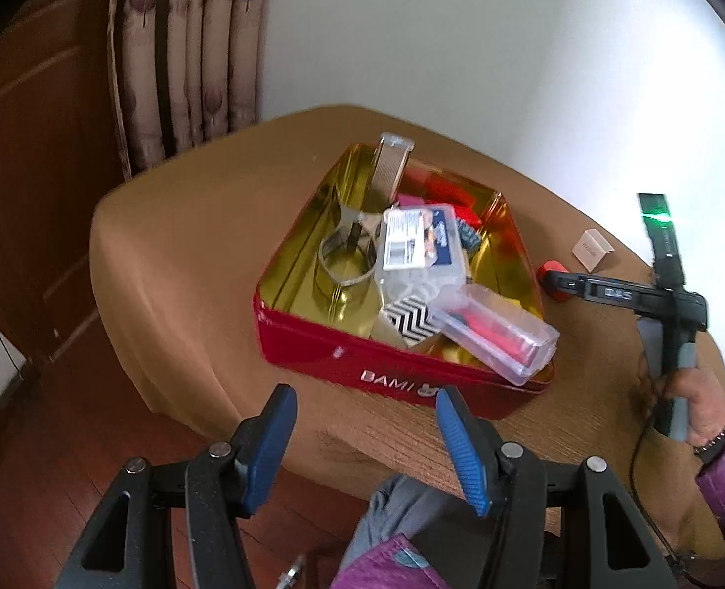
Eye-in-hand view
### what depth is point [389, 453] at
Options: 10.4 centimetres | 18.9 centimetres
18.9 centimetres

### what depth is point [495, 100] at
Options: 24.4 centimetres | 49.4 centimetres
49.4 centimetres

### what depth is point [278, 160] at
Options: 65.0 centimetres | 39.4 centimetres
39.4 centimetres

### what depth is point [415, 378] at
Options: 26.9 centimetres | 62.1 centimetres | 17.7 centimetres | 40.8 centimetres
17.7 centimetres

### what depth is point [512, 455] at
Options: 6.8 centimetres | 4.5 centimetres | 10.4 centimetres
6.8 centimetres

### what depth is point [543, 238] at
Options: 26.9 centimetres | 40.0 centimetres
40.0 centimetres

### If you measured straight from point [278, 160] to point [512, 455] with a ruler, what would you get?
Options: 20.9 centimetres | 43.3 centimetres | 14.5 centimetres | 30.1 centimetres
43.3 centimetres

